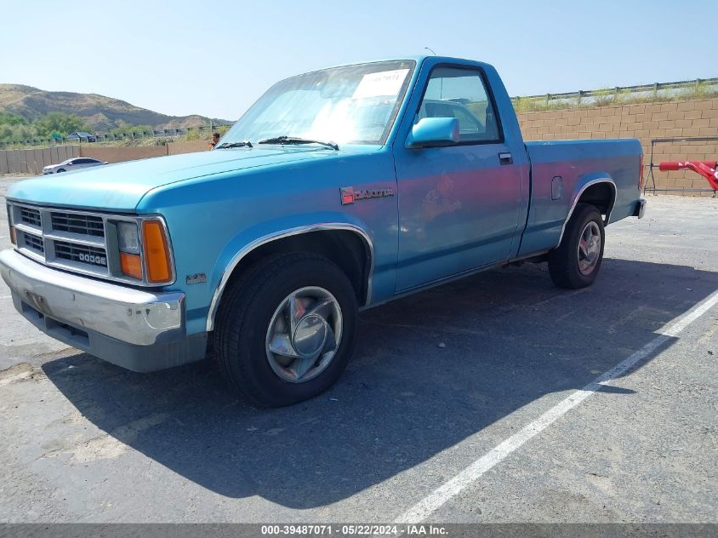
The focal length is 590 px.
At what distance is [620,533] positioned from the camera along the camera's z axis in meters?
2.20

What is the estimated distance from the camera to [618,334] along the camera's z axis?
4443 mm

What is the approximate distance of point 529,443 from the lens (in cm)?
285

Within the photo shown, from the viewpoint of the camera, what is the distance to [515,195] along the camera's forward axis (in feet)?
14.9

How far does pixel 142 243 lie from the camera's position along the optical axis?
2.67 m

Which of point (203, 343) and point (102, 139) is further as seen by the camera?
point (102, 139)

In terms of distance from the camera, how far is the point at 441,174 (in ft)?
12.8

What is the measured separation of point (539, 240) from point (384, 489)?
3.17 m

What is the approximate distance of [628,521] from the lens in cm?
227

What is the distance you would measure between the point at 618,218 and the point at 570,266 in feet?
3.52

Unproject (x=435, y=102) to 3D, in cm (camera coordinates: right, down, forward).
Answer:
(55, -119, 424)

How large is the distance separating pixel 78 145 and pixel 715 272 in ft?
180

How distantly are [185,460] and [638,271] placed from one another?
5538 millimetres

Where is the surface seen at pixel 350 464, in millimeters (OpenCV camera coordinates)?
(-37, 886, 2680)

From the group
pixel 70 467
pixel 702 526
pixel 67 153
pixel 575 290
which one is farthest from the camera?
pixel 67 153

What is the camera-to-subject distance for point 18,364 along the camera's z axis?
3981 millimetres

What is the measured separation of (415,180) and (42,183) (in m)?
2.21

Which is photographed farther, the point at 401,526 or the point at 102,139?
the point at 102,139

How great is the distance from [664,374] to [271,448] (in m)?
2.45

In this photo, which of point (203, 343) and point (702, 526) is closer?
point (702, 526)

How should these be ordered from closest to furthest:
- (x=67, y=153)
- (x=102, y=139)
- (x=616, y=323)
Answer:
(x=616, y=323) < (x=67, y=153) < (x=102, y=139)

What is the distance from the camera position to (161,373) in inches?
148

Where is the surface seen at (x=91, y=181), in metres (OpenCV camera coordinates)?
(-1.39, -0.45, 3.07)
